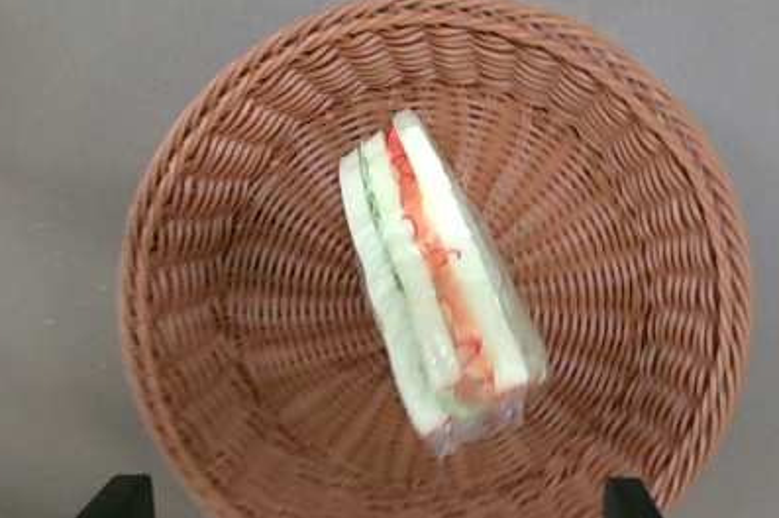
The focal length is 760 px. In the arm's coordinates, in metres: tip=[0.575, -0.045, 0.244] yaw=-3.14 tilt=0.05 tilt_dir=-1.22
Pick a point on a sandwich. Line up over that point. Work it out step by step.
Sandwich: pixel (436, 283)
Where the gripper would land: (412, 343)
Error right in the picture ≈ 0.009 m
Error up in the picture ≈ 0.021 m
Picture right, in the arm's axes = (cos(yaw), sin(yaw)) = (cos(-3.14), sin(-3.14)) = (-1.000, -0.002)
Picture up, in the arm's axes = (-sin(yaw), cos(yaw)) = (0.002, -1.000)
Move = error right × picture right + error up × picture up = 0.009 × (-1.000, -0.002) + 0.021 × (0.002, -1.000) = (-0.009, -0.021) m
Goal = tip + move = (0.575, -0.045) + (-0.009, -0.021) = (0.566, -0.066) m
Length of the move = √((-0.009)² + (-0.021)²) = 0.023 m
Lined up before moving (within 0.02 m)? 0.023 ≥ 0.02, so no
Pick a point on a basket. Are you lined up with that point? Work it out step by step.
Basket: pixel (220, 352)
Where the gripper would land: (412, 343)
Error right in the picture ≈ -0.104 m
Error up in the picture ≈ -0.030 m
Picture right, in the arm's axes = (cos(yaw), sin(yaw)) = (cos(-3.14), sin(-3.14)) = (-1.000, -0.002)
Picture up, in the arm's axes = (-sin(yaw), cos(yaw)) = (0.002, -1.000)
Move = error right × picture right + error up × picture up = -0.104 × (-1.000, -0.002) + (-0.030) × (0.002, -1.000) = (0.104, 0.030) m
Goal = tip + move = (0.575, -0.045) + (0.104, 0.030) = (0.679, -0.015) m
Length of the move = √(0.104² + 0.030²) = 0.108 m
Lined up (within 0.02 m)? 0.108 ≥ 0.02, so no
